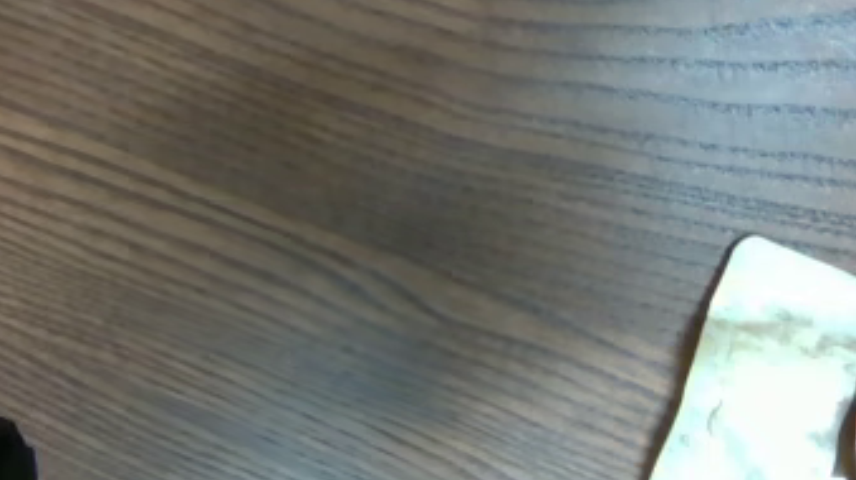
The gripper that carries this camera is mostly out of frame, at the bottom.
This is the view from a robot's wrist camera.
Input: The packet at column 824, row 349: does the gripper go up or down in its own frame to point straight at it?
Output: It's down in the gripper's frame.
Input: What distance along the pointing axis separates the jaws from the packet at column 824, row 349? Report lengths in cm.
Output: Roughly 12.3 cm ahead of the tips.
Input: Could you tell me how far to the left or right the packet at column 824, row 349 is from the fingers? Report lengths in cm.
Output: About 10.9 cm to the right, I think.
